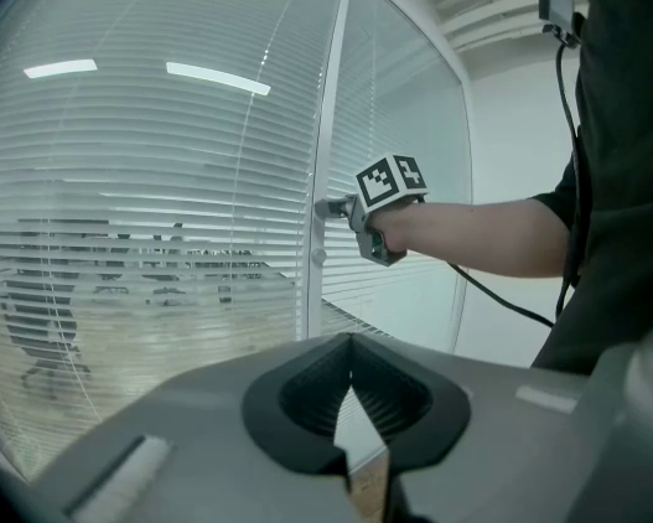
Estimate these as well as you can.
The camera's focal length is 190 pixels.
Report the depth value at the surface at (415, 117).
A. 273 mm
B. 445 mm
B
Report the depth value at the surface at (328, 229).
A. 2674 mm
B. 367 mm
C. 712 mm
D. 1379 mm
B
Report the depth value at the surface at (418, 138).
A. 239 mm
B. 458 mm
B
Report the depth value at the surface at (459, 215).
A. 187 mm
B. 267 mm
A
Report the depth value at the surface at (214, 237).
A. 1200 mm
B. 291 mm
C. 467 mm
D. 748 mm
B
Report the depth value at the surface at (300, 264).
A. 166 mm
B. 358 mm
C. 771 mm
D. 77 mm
B
